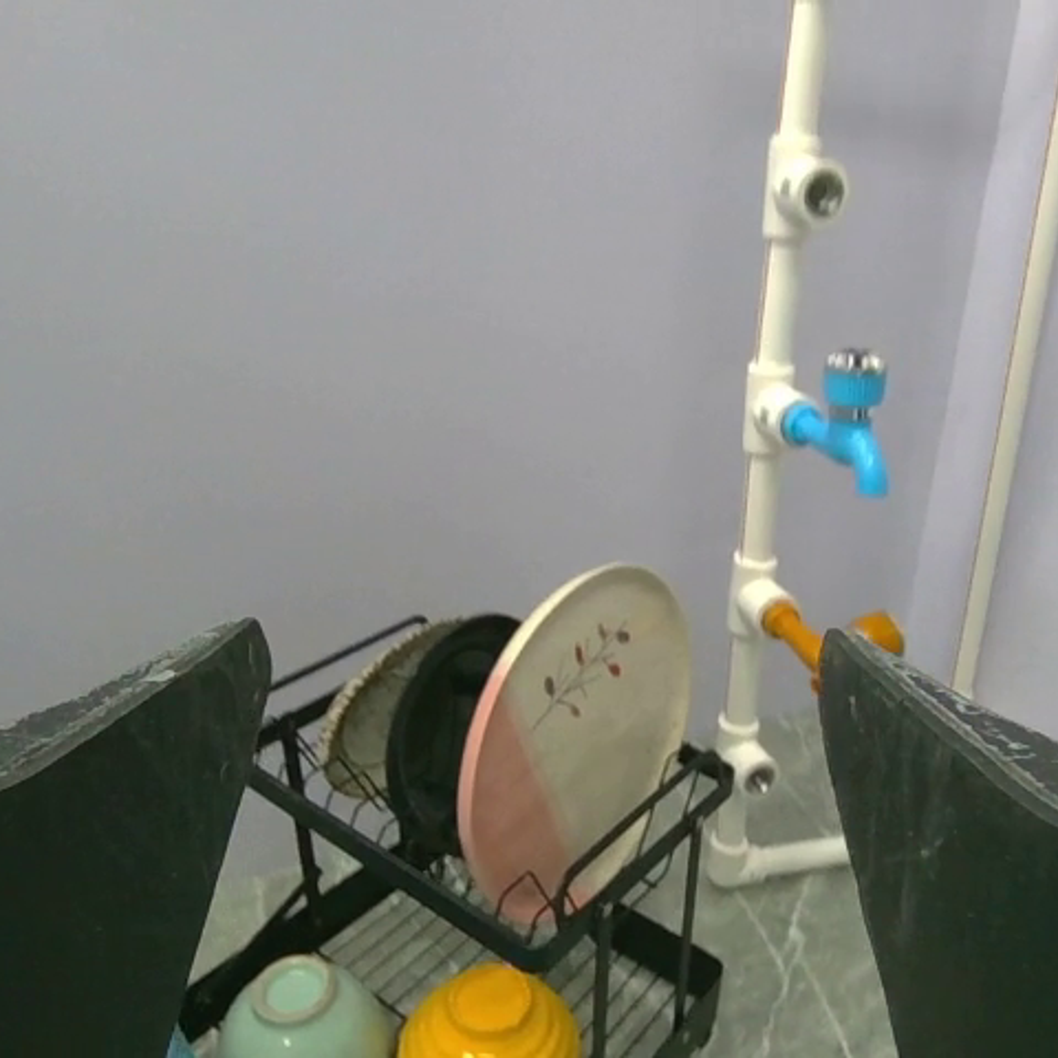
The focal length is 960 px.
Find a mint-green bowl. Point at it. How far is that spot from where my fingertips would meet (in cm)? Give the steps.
Where the fingertips would meet: pixel (540, 647), depth ≈ 14.9 cm
Mint-green bowl: pixel (305, 1012), depth ≈ 61.8 cm
Forward = object depth - fingertip depth = 61.8 - 14.9 = 46.9 cm
Right of the fingertips ≈ -17.3 cm
Down from the fingertips ≈ 29.5 cm
Distance = √(forward² + right² + down²) = √(46.9² + (-17.3)² + 29.5²) = 58.0 cm
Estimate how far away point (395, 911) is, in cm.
81.1
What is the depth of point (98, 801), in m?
0.097
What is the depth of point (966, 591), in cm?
108.4
